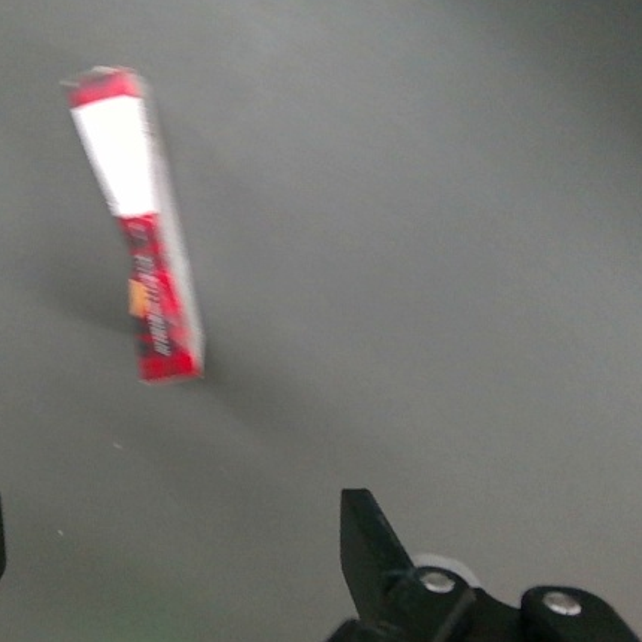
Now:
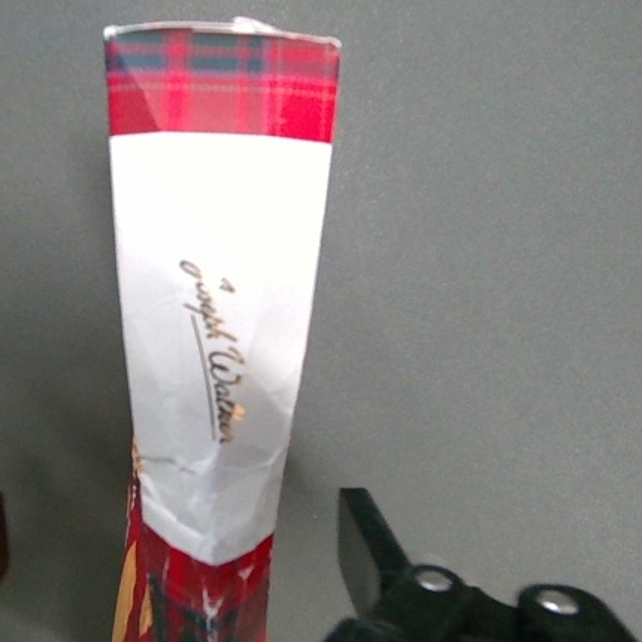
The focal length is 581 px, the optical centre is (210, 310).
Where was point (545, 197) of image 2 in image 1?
[270, 75]
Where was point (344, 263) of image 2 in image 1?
[192, 131]
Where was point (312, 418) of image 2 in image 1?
[200, 203]
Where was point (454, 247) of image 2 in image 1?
[237, 109]
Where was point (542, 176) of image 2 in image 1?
[266, 66]
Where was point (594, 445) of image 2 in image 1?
[332, 181]
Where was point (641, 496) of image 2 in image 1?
[362, 199]
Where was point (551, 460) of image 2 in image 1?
[314, 193]
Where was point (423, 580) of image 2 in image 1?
on the gripper
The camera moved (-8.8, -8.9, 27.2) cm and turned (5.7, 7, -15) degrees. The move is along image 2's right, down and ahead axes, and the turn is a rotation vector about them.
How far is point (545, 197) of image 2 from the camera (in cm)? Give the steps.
Match in image 1: (270, 75)
Lens distortion: small
Without the rotation = (270, 75) rotated by (-5.7, -7, 15) degrees = (248, 155)
Parallax in x = 248 - 545 = -297 px
Pixels from centre = 248 - 210 = 38 px
Depth = (focal length * move right - pixels from centre * move ahead) / parallax = (581 * (-8.8) - 38 * 27.2) / (-297) = (-5112.8 - 1033.6) / (-297) = -6146.4 / (-297) = 20.7 cm
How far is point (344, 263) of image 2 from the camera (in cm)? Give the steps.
Match in image 1: (192, 131)
Lens distortion: small
Without the rotation = (192, 131) rotated by (-5.7, -7, 15) degrees = (161, 183)
Parallax in x = 161 - 344 = -183 px
Pixels from centre = 161 - 210 = -49 px
Depth = (focal length * move right - pixels from centre * move ahead) / parallax = (581 * (-8.8) - (-49) * 27.2) / (-183) = (-5112.8 - (-1332.8)) / (-183) = -3780 / (-183) = 20.7 cm
